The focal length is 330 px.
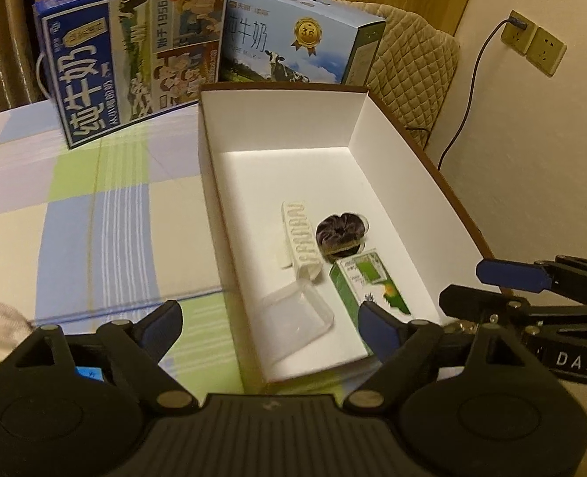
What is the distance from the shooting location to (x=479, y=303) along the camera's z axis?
15.7 cm

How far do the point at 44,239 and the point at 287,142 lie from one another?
1.198ft

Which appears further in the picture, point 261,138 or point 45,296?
point 261,138

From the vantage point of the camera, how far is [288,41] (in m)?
0.435

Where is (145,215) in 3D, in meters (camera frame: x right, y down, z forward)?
(-0.179, -0.028, 0.371)

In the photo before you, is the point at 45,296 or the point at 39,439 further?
the point at 45,296

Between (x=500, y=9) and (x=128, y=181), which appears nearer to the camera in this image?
(x=128, y=181)

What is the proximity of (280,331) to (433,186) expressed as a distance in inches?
9.23

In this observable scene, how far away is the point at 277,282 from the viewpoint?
356 millimetres

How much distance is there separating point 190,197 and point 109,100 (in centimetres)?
20.2

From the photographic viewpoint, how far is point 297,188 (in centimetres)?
44.6

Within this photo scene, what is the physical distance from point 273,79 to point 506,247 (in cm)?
68.4

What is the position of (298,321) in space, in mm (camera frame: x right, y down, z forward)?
(6, 86, 335)

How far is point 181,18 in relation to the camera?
372 mm

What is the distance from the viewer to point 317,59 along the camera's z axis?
432 millimetres

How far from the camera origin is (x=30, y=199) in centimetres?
33.8

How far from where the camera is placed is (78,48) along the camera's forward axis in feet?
0.979

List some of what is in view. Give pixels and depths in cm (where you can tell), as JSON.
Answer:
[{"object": "green carton", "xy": [371, 283], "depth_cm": 34.2}, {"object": "white box", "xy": [406, 153], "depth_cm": 38.8}, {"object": "purple scrunchie", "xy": [340, 230], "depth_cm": 37.9}, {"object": "clip strip", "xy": [301, 237], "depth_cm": 34.5}, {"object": "checked worktop", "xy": [72, 210], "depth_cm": 34.8}, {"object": "clear lid", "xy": [294, 316]}]
